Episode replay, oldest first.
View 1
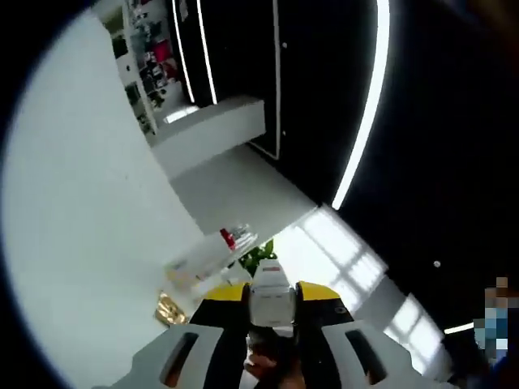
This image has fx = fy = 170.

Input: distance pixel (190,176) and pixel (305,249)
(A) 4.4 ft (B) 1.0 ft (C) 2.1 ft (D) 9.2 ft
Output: (D) 9.2 ft
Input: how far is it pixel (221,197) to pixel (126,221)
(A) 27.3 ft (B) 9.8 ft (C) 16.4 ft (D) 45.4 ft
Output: (B) 9.8 ft
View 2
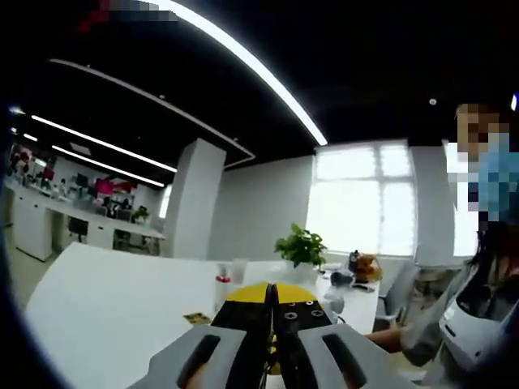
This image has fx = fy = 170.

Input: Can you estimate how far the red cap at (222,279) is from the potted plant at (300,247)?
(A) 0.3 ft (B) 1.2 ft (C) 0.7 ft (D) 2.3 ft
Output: (D) 2.3 ft
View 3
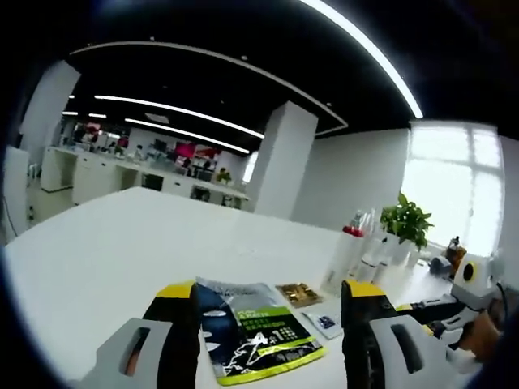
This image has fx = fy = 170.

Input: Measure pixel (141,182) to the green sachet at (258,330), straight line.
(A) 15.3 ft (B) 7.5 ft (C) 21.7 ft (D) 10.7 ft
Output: (D) 10.7 ft
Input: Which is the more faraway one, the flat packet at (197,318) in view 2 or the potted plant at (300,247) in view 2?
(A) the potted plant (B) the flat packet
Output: (A) the potted plant
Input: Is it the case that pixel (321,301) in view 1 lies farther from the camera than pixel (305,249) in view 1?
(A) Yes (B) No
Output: (B) No
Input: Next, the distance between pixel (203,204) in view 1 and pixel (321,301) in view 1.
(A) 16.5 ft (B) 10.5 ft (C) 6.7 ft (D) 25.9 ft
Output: (B) 10.5 ft
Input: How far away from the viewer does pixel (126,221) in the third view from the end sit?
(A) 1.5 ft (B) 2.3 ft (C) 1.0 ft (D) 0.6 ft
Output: (D) 0.6 ft
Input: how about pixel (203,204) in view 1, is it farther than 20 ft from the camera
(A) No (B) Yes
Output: (A) No
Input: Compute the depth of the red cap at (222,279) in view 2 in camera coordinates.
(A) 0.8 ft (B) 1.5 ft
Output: (B) 1.5 ft
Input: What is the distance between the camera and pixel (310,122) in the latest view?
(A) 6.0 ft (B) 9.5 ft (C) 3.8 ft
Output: (B) 9.5 ft
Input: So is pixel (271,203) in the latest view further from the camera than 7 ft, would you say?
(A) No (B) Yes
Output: (B) Yes
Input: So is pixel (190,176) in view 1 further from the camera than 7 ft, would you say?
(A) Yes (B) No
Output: (A) Yes
